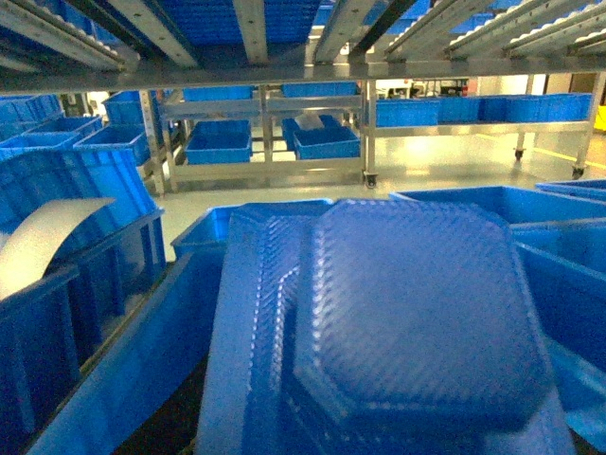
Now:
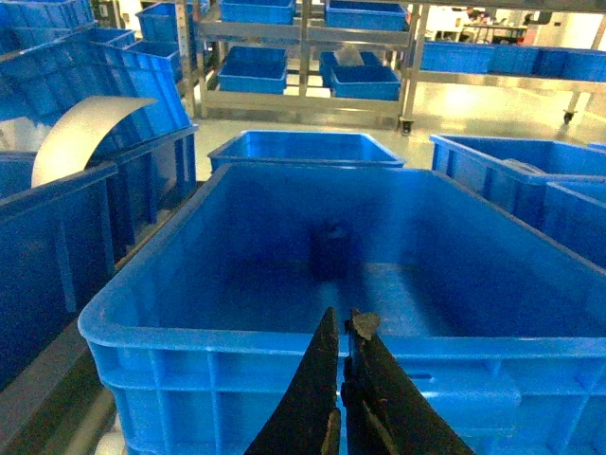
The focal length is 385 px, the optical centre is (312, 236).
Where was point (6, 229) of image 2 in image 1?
out of view
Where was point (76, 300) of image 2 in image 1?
[35, 419]
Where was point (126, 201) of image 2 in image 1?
[90, 299]
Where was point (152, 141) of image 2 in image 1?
[116, 234]
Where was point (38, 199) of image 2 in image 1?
out of view
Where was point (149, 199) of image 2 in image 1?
[116, 291]
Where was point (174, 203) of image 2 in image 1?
[145, 286]
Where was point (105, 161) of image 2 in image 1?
[65, 265]
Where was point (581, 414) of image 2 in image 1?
out of view
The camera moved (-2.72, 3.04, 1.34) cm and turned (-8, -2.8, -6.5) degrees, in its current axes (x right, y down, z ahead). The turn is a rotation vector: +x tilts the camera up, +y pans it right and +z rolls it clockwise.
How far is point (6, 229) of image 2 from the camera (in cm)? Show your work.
Match in image 1: out of view, so can't triangulate
Estimated depth: about 33.6 cm
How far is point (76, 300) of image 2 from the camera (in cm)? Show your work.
Match in image 1: (35, 419)
Lens distortion: small
Corrected for the turn = (35, 419) rotated by (8, 2.8, 6.5) degrees = (60, 324)
Parallax in y = 324 - 300 = 24 px
Pixels from centre = 324 - 236 = 88 px
Depth = (focal length * move down - pixels from centre * move ahead) / parallax = (385 * 3.04 - 88 * 1.34) / 24 = (1170.4 - 117.92) / 24 = 1052.48 / 24 = 43.9 cm
